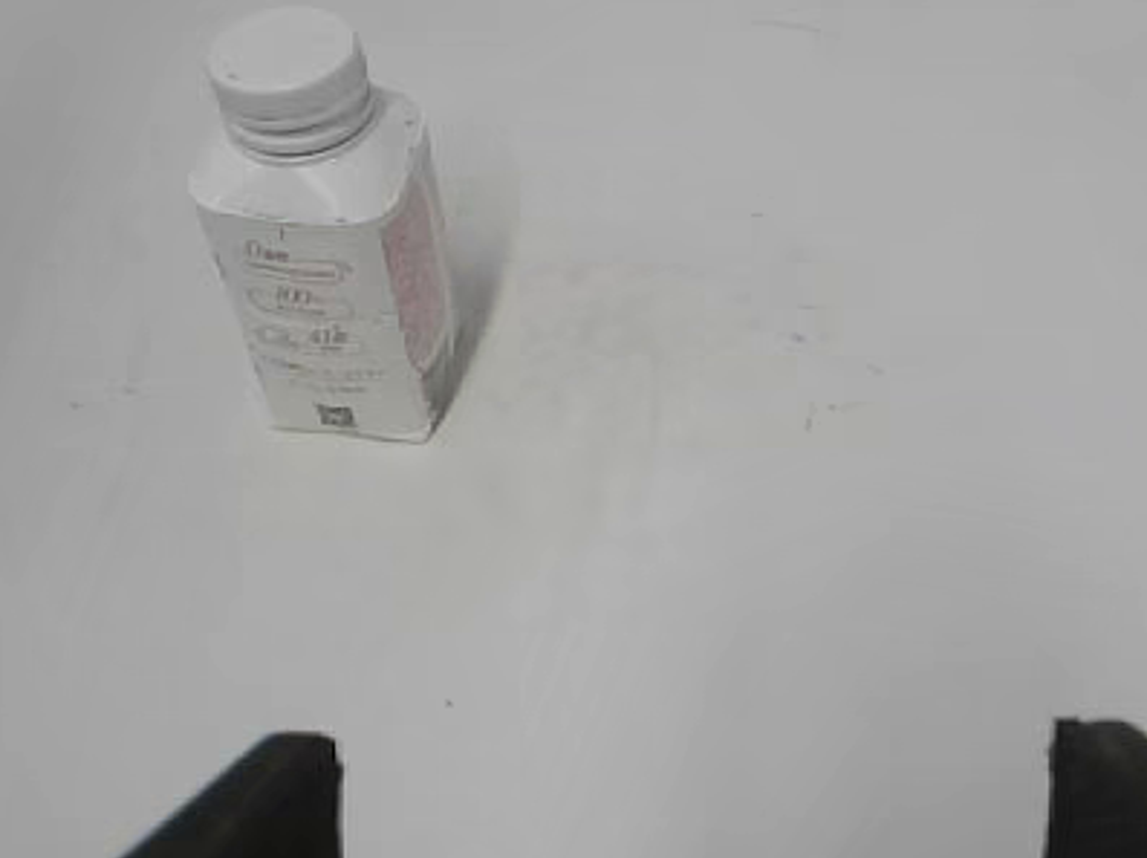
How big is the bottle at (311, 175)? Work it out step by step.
Physical size ~ 12.7 cm
Edge pixels: (282, 11), (358, 437)
Size in pixels = sqrt((358 - 282)**2 + (437 - 11)**2) = 433 px
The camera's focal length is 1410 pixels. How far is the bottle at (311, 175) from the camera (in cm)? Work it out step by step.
Distance = focal length * physical size / size in pixels = 1410 * 12.7 / 433 = 41.4 cm
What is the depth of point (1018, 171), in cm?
51.6
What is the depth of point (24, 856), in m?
0.362
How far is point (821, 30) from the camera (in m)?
0.569
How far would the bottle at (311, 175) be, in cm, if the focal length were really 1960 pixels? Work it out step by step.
Distance = focal length * physical size / size in pixels = 1960 * 12.7 / 433 = 57.5 cm
